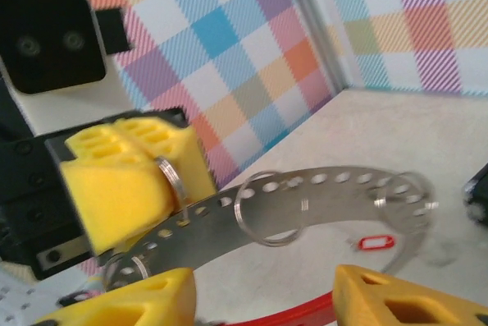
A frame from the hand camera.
Prompt: Relative to the gripper, how far over to the left or right is the keys at pixel (376, 243) (millimeters)? Format: JSON Count right as positive.
Response: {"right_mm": 159}

Prompt: How far does the keys at pixel (376, 243) lie from the point of view of this shot (millimeters)? Format: JSON
Response: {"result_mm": 439}

